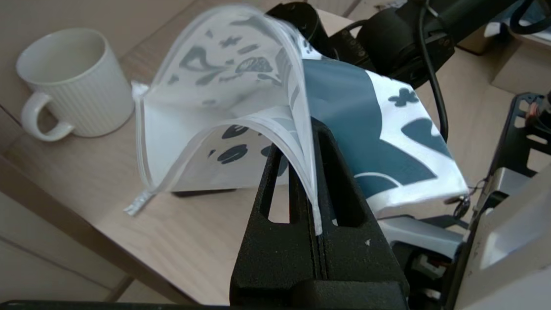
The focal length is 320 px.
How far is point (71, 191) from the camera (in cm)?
35.4
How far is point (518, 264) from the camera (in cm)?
32.9
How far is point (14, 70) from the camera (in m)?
0.376
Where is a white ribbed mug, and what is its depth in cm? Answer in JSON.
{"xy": [68, 66], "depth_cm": 40.7}
